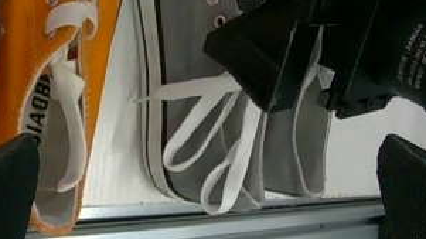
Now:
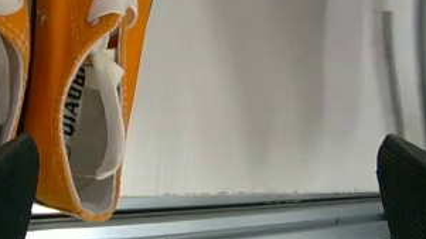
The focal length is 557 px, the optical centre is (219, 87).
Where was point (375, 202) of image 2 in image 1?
[361, 206]
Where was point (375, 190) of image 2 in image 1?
[362, 193]
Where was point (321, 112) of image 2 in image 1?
hidden
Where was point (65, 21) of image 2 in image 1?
[23, 34]
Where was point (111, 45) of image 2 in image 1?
[70, 57]
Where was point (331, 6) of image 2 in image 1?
hidden
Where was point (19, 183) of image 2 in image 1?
on the gripper
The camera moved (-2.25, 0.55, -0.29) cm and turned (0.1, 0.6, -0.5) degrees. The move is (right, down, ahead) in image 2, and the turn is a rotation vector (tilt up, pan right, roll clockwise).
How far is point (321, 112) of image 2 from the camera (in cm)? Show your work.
Match in image 1: hidden, so can't triangulate
Depth: about 48.7 cm
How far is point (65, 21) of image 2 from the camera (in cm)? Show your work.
Match in image 1: (23, 34)
Lens distortion: small
Without the rotation = (23, 34) rotated by (-0.1, -0.6, 0.5) degrees = (17, 33)
Disparity in x = 17 - 65 = -48 px
Pixels from centre = 17 - 219 = -202 px
Depth = (focal length * move right - pixels from centre * move ahead) / disparity = (557 * (-2.25) - (-202) * (-0.29)) / (-48) = (-1253.25 - 58.58) / (-48) = -1311.83 / (-48) = 27.3 cm
